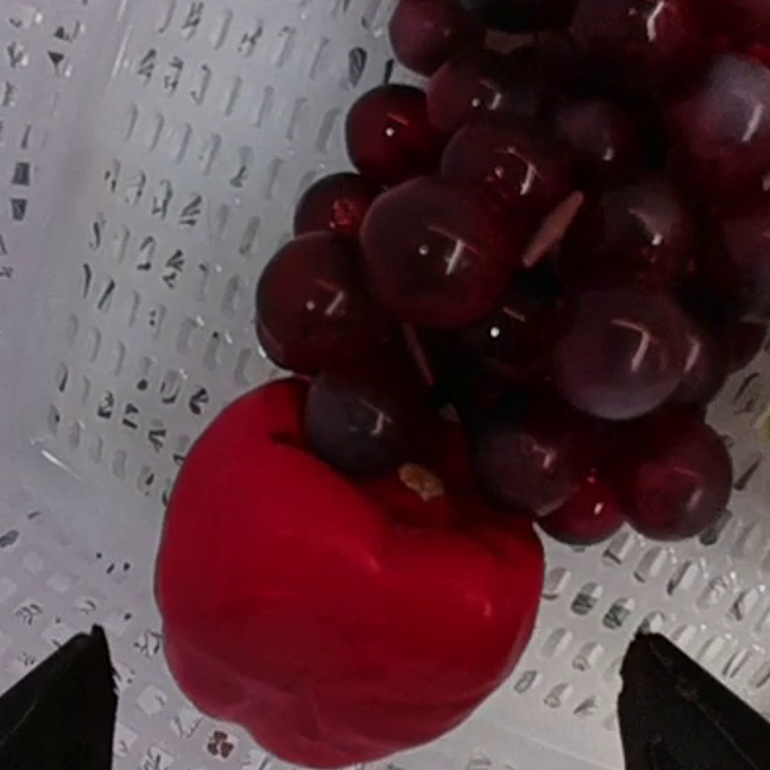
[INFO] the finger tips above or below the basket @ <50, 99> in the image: below
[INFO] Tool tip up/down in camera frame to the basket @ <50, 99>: up
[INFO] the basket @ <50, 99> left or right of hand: left
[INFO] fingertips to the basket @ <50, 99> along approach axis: 4 inches
